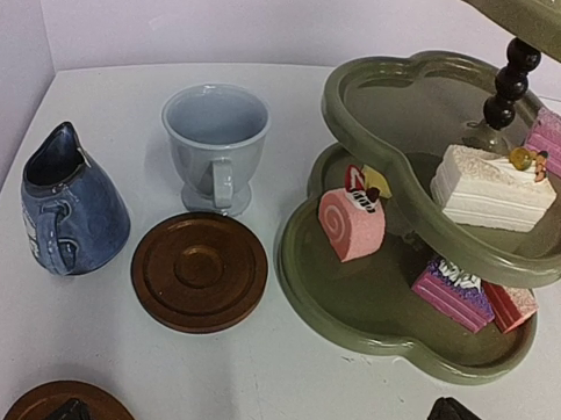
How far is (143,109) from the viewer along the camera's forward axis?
44.7 centimetres

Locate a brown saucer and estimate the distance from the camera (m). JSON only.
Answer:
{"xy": [199, 270], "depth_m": 0.306}

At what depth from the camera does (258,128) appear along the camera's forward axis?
0.311 metres

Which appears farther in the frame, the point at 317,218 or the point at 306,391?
the point at 317,218

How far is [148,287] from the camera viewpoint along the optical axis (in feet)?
0.945

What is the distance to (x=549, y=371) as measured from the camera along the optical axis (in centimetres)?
28.5

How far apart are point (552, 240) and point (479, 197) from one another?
6.4 cm

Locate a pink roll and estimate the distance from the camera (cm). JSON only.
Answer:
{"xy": [352, 225], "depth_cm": 31.3}

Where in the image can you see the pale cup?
[216, 137]

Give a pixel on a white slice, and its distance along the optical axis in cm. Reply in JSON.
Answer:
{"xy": [487, 187], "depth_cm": 18.6}

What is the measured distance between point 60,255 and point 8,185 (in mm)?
166

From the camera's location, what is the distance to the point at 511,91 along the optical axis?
22.3 centimetres

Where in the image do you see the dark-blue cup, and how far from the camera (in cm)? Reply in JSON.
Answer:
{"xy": [72, 201], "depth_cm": 25.5}

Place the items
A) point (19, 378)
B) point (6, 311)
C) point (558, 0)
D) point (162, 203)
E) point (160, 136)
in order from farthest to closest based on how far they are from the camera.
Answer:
point (160, 136) → point (162, 203) → point (6, 311) → point (19, 378) → point (558, 0)

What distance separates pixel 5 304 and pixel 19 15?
34.1cm

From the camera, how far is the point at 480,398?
266mm

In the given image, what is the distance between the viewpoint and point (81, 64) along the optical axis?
1.688ft

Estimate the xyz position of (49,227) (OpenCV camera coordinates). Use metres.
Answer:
(-0.160, 0.012, 0.242)

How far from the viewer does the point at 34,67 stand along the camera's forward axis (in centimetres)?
43.1

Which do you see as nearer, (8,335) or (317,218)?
(8,335)

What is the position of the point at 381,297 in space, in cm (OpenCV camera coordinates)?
(8.3, 7.1, 31.2)

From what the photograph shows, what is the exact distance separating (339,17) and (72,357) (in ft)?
1.782
